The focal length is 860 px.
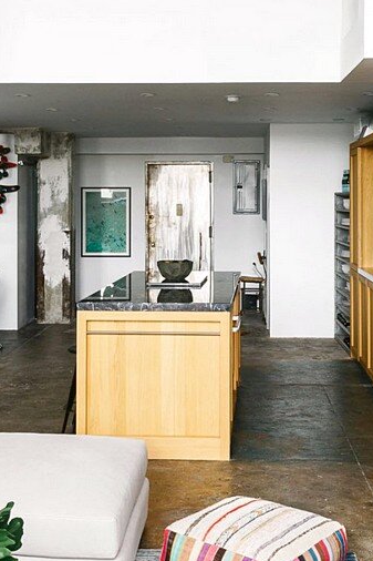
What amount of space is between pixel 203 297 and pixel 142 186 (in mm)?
7556

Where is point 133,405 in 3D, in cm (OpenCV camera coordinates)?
(-35, 82, 587)

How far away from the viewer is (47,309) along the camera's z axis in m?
12.4

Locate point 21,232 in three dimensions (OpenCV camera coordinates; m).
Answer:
(-2.24, -0.67, 11.70)

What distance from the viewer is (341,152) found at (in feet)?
33.3

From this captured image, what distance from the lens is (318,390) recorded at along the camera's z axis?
7759mm

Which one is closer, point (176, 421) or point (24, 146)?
point (176, 421)

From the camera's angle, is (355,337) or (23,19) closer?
(23,19)

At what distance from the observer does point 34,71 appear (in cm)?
623

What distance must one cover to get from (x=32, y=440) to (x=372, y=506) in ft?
6.38

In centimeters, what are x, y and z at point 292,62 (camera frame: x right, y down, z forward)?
(77, -158, 607)

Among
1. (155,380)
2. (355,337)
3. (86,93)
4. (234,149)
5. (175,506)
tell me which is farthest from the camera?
(234,149)

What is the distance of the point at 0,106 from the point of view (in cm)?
807

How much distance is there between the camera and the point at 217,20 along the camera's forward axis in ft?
19.8

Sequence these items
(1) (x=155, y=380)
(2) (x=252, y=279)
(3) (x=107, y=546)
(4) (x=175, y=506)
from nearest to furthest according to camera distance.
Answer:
(3) (x=107, y=546) → (4) (x=175, y=506) → (1) (x=155, y=380) → (2) (x=252, y=279)

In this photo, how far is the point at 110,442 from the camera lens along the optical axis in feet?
13.9

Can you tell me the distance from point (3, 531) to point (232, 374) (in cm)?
423

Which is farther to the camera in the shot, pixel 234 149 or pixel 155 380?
pixel 234 149

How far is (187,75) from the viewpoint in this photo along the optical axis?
614 centimetres

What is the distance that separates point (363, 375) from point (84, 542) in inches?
212

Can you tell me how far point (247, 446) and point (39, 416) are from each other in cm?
190

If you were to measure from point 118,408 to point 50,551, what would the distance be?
244 cm

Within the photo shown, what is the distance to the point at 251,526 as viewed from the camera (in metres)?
3.87
